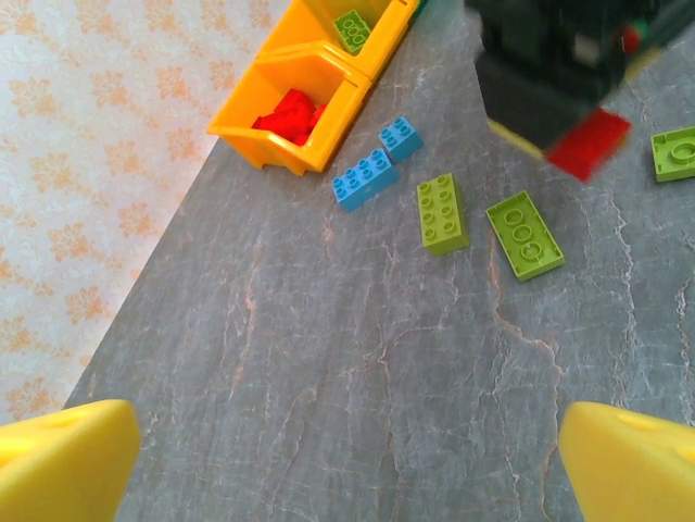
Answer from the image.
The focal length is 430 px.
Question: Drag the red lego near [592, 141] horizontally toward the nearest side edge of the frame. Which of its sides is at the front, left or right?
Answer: right

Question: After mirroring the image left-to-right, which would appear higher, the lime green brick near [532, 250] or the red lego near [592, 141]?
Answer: the red lego

